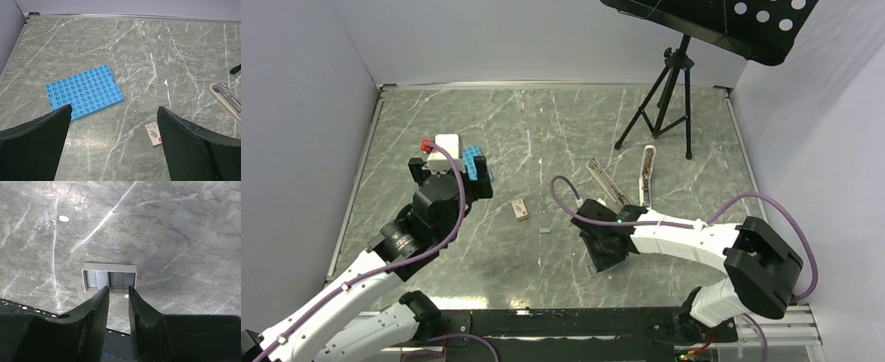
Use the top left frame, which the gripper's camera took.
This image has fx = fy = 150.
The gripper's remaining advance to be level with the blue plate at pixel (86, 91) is 18 cm.
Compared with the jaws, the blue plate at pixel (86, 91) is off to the left.
